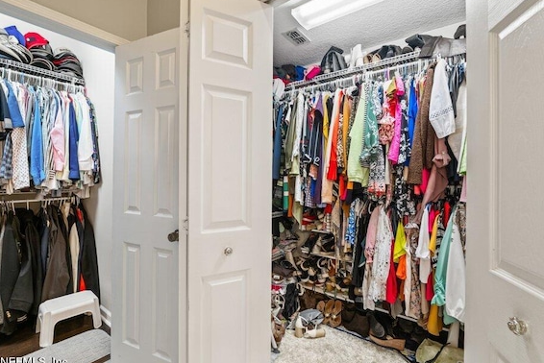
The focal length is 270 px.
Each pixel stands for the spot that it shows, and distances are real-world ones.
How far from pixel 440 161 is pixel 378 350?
53.9 inches

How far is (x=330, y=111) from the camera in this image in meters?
2.16

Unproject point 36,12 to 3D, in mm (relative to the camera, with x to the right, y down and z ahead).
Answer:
(-1146, -824, 1280)

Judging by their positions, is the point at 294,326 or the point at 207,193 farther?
the point at 294,326

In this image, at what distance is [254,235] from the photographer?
4.29ft

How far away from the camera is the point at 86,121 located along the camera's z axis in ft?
7.33

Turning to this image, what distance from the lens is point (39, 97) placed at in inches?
80.8

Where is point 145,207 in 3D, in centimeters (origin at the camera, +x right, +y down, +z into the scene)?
(-73, 15, 157)

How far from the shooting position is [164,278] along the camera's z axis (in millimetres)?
1495

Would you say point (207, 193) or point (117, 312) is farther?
point (117, 312)

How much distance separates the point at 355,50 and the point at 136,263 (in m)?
2.23

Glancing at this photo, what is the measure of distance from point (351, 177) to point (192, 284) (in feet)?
4.23

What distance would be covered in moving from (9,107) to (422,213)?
9.45 feet

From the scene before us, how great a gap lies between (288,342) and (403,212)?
125cm

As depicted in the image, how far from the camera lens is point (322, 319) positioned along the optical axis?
2254 millimetres

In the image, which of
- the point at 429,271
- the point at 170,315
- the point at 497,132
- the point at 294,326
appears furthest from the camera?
the point at 294,326

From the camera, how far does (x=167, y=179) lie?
148cm

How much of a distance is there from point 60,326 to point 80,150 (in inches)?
56.0

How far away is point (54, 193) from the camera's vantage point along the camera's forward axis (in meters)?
2.26

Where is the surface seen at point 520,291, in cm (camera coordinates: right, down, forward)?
(53, 24, 60)

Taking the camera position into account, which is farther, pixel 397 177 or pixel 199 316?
pixel 397 177

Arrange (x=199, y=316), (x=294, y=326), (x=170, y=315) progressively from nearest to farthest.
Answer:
(x=199, y=316), (x=170, y=315), (x=294, y=326)

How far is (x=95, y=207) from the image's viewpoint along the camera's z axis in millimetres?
2450
